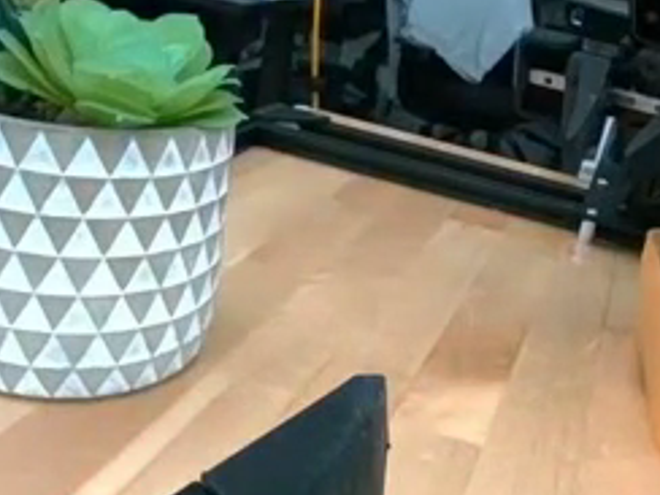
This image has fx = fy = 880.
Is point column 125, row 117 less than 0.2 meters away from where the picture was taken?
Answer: no
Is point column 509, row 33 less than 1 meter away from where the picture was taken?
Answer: no
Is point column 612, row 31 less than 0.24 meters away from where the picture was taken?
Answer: no
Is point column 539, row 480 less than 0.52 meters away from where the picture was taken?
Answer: yes
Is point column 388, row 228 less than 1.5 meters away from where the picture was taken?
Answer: yes
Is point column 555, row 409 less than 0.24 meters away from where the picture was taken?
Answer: no
